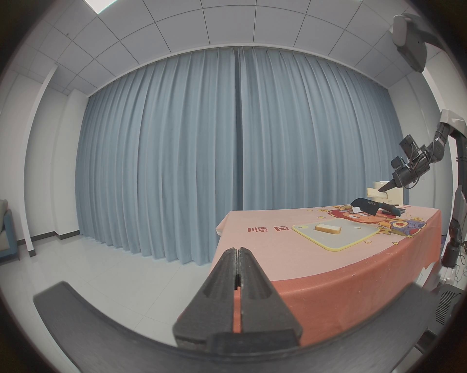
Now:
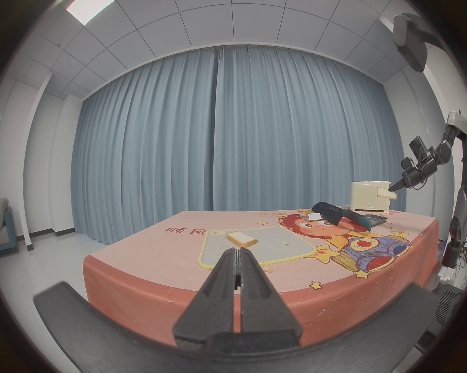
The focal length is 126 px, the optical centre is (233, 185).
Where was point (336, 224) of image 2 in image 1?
[374, 214]
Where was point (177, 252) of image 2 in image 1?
[299, 247]
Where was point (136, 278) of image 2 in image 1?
[312, 277]
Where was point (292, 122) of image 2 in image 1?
[313, 125]
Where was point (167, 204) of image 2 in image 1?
[191, 205]
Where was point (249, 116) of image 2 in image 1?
[274, 118]
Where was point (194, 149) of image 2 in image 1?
[221, 148]
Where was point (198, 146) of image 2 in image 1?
[225, 146]
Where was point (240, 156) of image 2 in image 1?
[267, 156]
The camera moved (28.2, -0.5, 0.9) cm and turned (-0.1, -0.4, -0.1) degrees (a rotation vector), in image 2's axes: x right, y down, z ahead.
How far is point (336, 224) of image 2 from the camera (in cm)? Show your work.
Same point in image 1: (374, 214)
Lens distortion: too large to triangulate
Depth by eye ≈ 35.9 cm
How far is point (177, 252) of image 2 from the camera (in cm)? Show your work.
Same point in image 1: (299, 247)
Lens distortion: too large to triangulate
Depth by eye ≈ 24.8 cm
